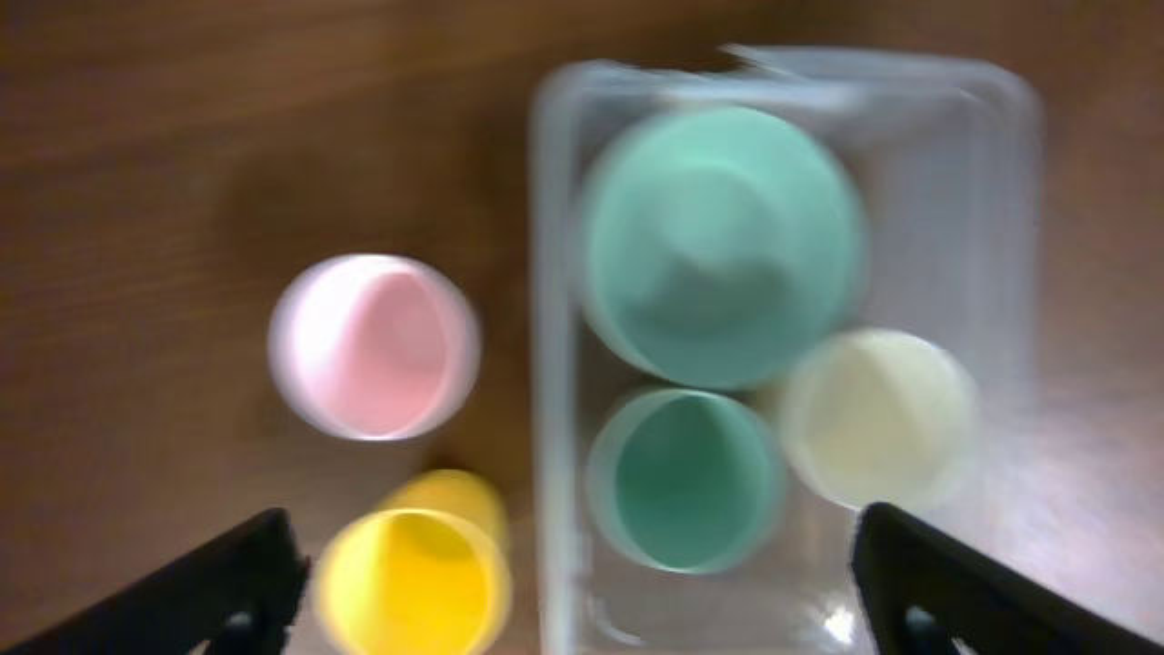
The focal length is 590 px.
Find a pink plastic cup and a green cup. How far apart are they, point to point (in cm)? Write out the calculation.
Pink plastic cup: at (373, 342), depth ≈ 28.2 cm
Green cup: at (724, 224), depth ≈ 29.9 cm
Difference across the image ≈ 18.1 cm
Depth difference = 29.9 - 28.2 = 1.7 cm
Straight-line distance = √(difference across the image² + depth difference²) = √(18.1² + 1.7²) = 18.2 cm
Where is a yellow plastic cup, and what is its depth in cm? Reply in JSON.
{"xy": [413, 570], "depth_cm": 32.2}
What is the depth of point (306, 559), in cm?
34.0
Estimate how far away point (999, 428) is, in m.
0.333
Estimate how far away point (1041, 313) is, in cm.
32.7
